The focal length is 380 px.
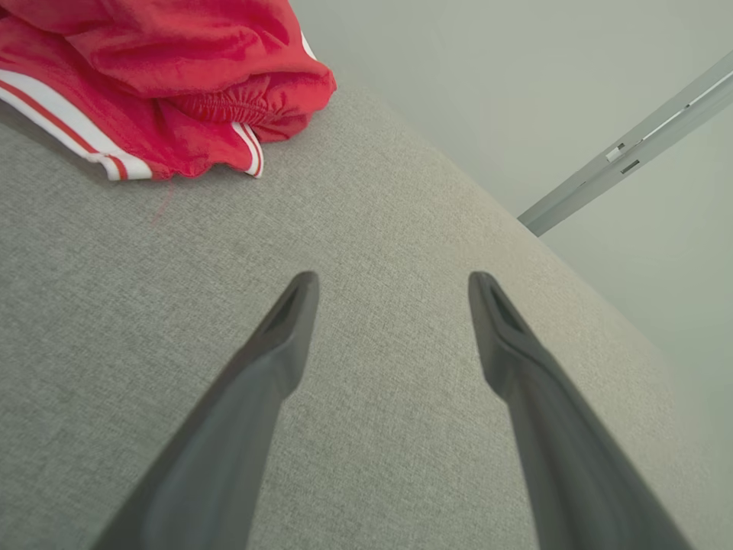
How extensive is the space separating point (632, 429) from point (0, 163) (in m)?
0.493

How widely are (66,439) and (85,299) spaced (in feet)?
0.179

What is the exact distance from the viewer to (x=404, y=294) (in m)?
0.259

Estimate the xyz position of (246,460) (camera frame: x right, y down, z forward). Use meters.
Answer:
(-0.021, 0.032, 0.066)

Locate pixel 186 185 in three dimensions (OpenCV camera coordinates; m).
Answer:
(-0.100, -0.050, 0.209)

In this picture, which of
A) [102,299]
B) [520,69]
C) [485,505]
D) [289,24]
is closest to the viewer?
[102,299]

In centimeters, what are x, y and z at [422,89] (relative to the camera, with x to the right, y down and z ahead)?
(10.7, -35.4, 69.6)

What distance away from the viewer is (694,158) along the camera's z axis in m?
0.653

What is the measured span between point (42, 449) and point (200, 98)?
172 millimetres

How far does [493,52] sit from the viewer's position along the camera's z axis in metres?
0.629

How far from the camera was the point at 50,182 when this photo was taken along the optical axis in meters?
0.170

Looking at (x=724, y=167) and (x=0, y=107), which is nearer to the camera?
(x=0, y=107)

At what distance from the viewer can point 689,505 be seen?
1.094 feet

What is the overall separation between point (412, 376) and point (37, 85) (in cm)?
24.1

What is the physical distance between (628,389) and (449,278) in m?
0.254

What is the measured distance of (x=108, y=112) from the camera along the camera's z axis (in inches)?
7.16

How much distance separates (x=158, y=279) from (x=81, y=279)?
29 mm

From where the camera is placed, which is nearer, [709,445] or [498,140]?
[709,445]

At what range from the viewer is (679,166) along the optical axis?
670mm

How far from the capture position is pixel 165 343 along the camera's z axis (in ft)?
0.546

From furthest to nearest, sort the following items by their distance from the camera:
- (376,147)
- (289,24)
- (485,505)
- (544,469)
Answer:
(376,147) > (289,24) > (485,505) > (544,469)

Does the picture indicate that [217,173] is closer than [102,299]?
No

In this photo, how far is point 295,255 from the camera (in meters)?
0.225
